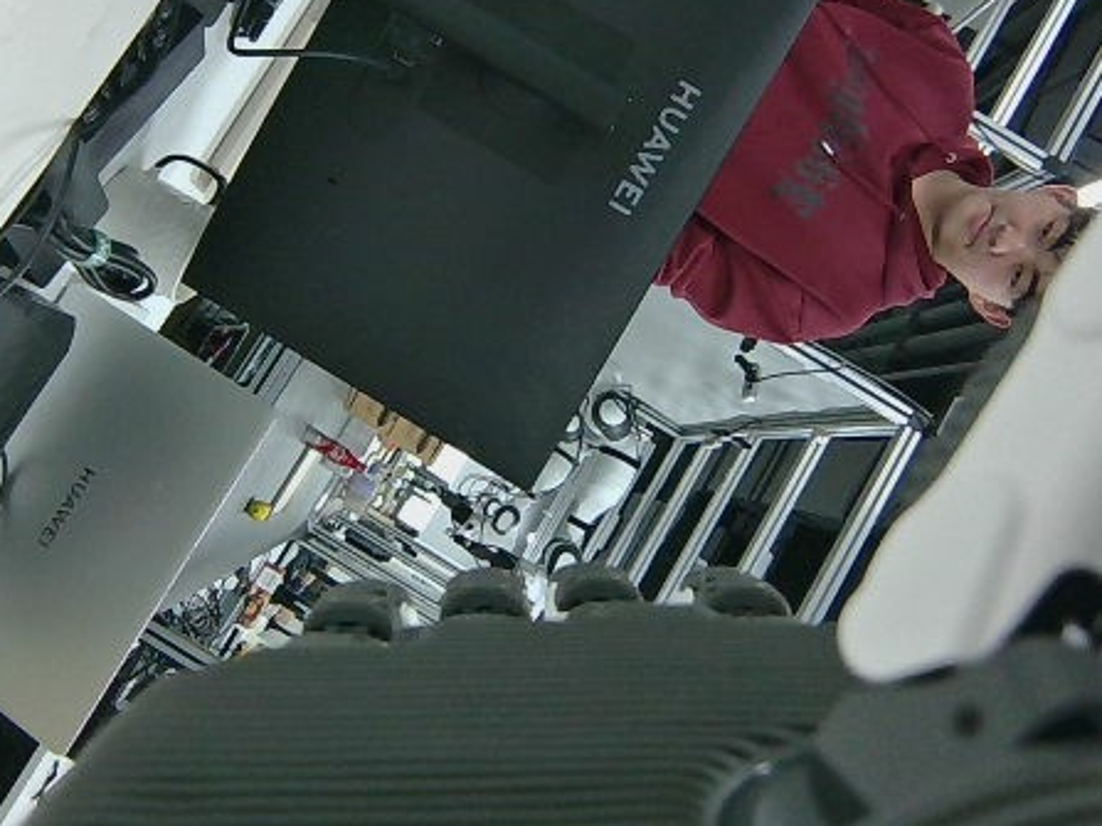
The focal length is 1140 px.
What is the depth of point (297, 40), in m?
1.136
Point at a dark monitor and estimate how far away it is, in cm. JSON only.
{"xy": [449, 233], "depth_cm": 85.1}
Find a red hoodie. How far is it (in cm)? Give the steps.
Pixel: (799, 245)
Opposite edges: (765, 336), (949, 27)
Size in pixels = √((949 - 765)² + (336 - 27)²) = 360 px
Actual size ≈ 50.9 cm
Depth = focal length · actual size / size in pixels = 1140 · 50.9 / 360 = 161.2 cm
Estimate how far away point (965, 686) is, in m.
0.089
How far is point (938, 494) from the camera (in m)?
0.100
